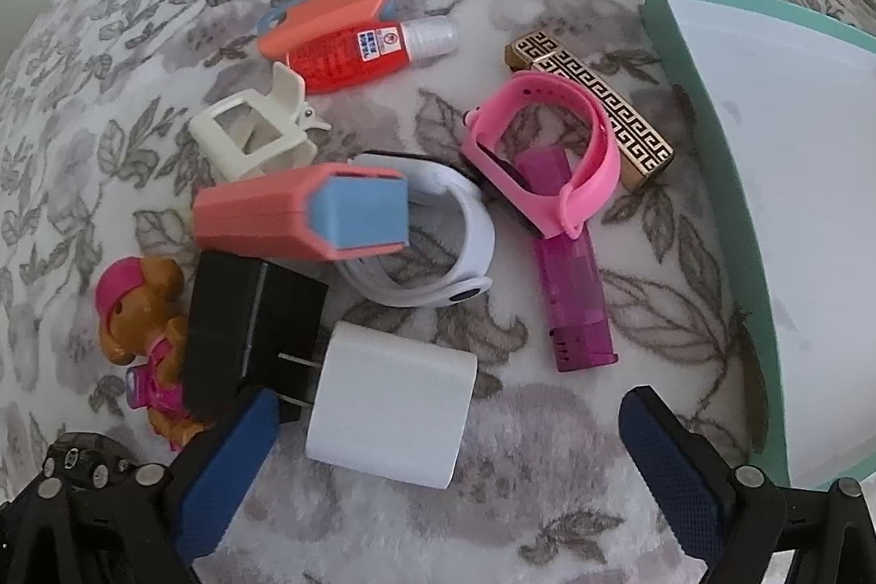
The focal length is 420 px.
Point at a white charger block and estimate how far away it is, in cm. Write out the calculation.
Location: (391, 401)
Endpoints: (317, 388), (465, 424)
Size in the image = √((465 - 317)² + (424 - 388)²) = 152 px
Actual size ≈ 4.1 cm
Distance from the camera = focal length × actual size / size in the image = 420 × 4.1 / 152 = 11.3 cm
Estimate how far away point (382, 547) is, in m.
0.120
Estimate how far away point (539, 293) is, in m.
0.140
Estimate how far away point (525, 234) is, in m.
0.147
